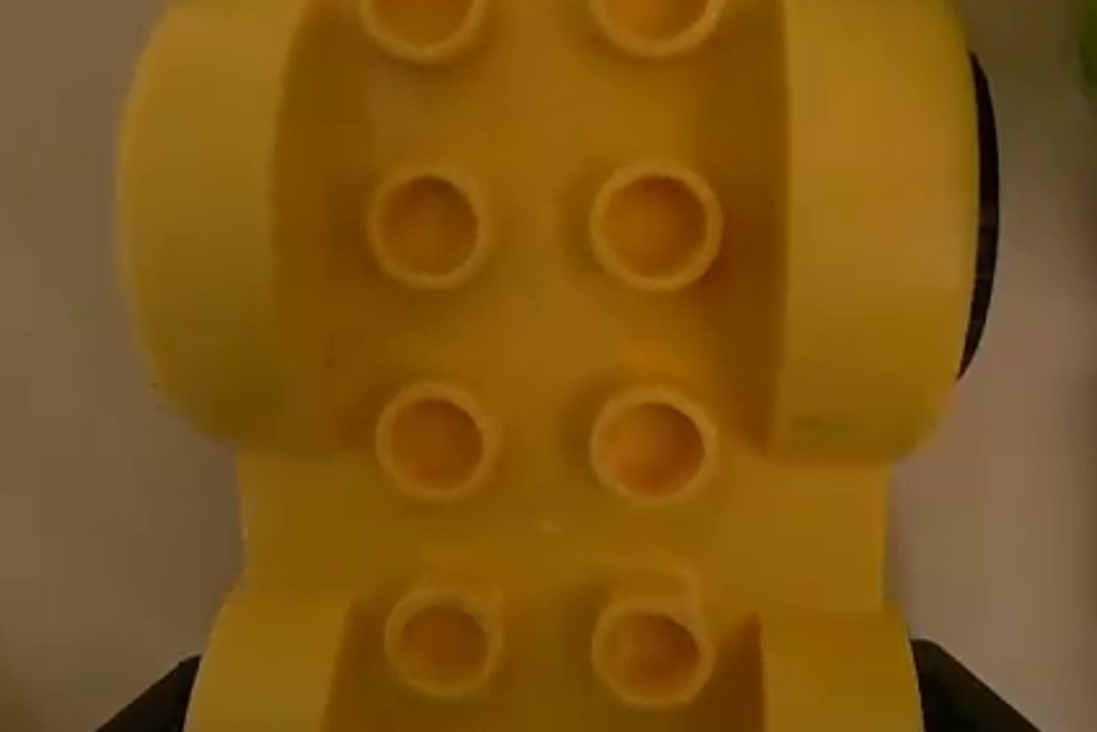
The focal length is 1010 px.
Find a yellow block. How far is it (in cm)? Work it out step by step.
Pixel: (549, 213)
Edge pixels: (190, 416), (937, 416)
Apparent span = 937 − 190 = 747 px
Actual span ≈ 5.2 cm
Depth = focal length × actual span / apparent span = 1010 × 5.2 / 747 = 7.0 cm
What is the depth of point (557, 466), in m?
0.07
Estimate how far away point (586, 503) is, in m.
0.08
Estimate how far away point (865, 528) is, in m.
0.07
